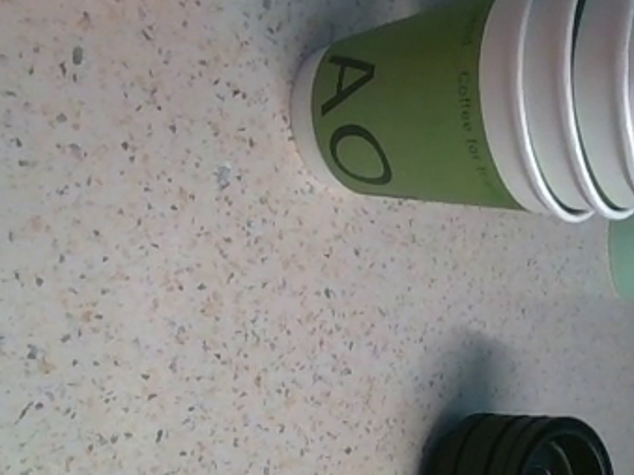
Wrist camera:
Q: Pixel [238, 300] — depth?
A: Around 28.1 cm.
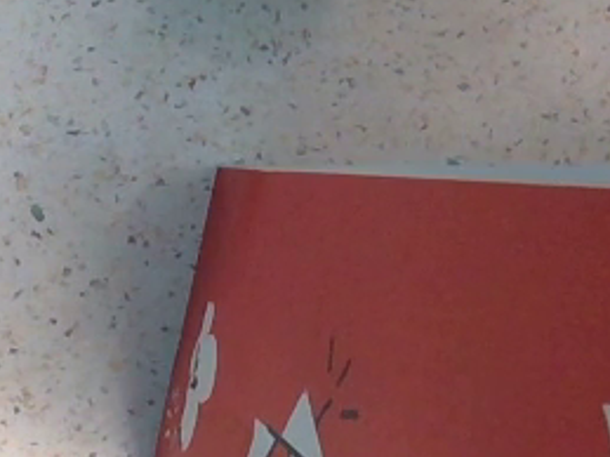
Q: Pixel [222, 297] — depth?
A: Around 23.7 cm.
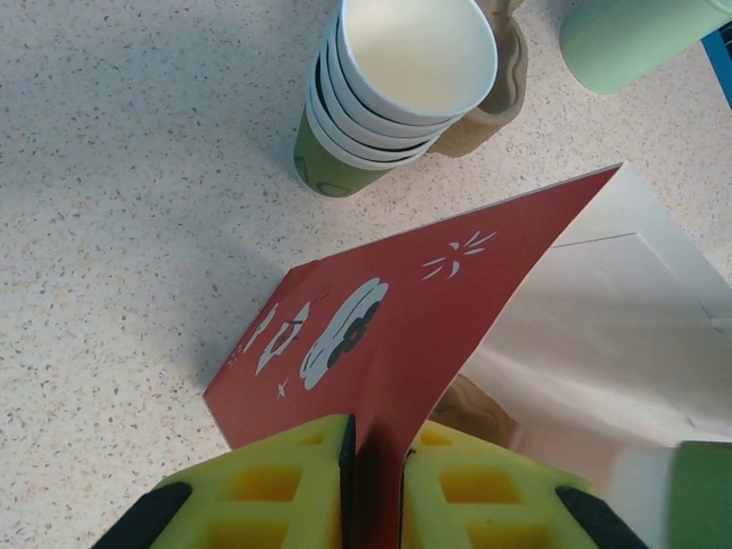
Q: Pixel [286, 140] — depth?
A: Around 37.1 cm.
